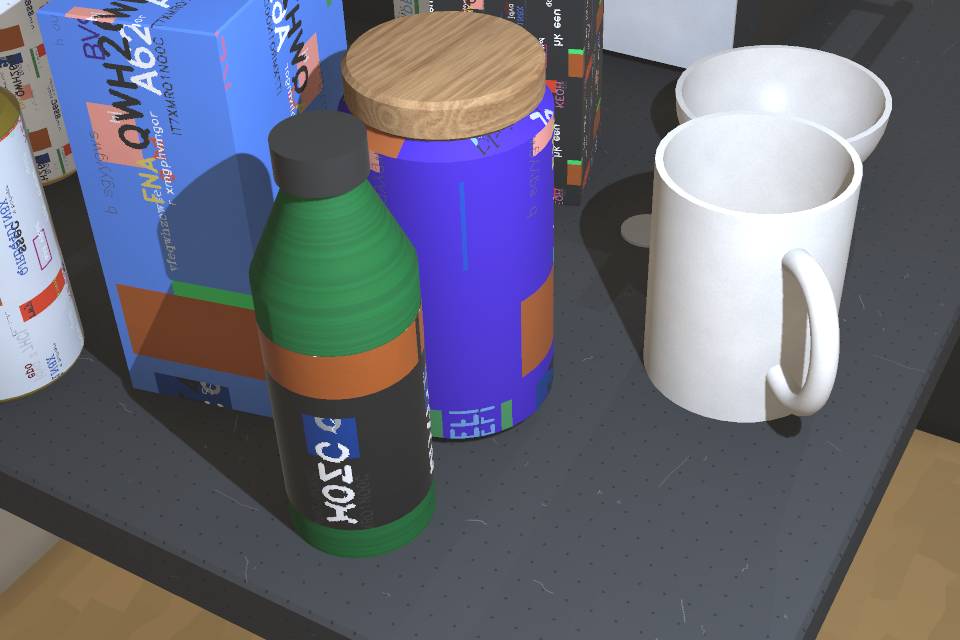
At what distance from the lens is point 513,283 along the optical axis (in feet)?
1.57

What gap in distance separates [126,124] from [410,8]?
30.2 cm

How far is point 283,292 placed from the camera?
1.351 ft

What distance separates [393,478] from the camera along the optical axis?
460 millimetres

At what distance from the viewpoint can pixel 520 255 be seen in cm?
47.5

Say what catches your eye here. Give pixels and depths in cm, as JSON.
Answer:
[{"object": "bottle", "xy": [343, 344], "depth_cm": 41.7}, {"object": "box", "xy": [187, 166], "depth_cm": 47.0}]

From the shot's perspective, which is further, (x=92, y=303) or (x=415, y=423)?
(x=92, y=303)

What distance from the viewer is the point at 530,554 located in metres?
0.48

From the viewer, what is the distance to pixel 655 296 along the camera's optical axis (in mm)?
524

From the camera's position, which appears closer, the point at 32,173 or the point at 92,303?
the point at 32,173

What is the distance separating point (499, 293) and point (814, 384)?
117 mm

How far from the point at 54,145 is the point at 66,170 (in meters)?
0.02

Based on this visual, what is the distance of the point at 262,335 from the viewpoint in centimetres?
43.2

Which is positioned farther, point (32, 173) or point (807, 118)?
point (807, 118)

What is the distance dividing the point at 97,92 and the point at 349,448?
0.15 metres

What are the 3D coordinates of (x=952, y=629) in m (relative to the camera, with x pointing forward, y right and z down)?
(1.411, 0.505, 0.331)

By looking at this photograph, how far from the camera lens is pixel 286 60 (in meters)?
0.48

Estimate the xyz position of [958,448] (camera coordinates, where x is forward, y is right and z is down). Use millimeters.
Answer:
(1623, 588, 158)
